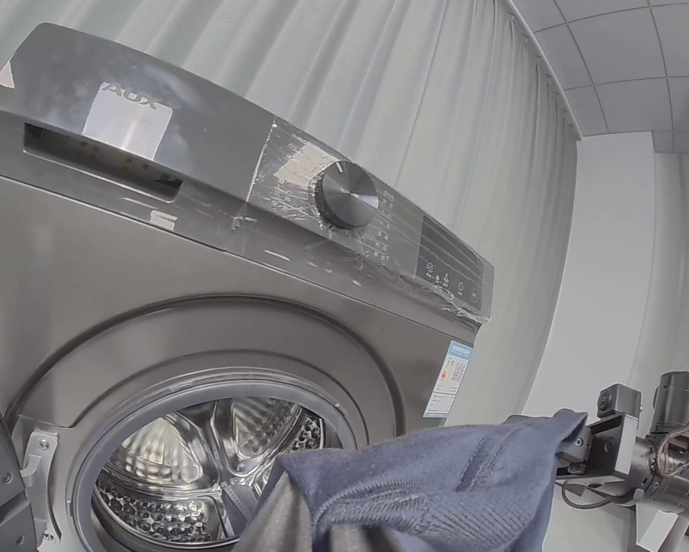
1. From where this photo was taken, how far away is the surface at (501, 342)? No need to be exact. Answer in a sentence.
The camera is separated from the surface at (501, 342) by 163 centimeters.
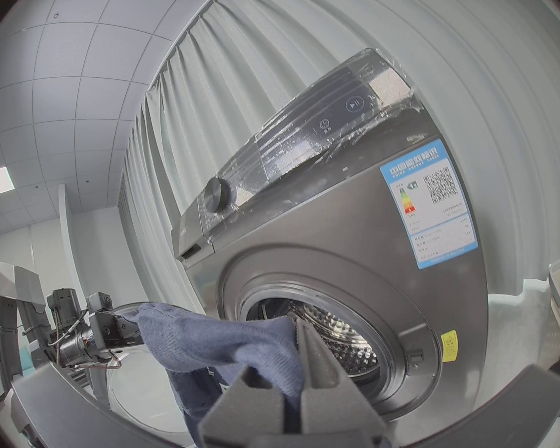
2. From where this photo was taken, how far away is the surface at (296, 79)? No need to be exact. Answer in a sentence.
The camera is separated from the surface at (296, 79) by 73 centimeters.
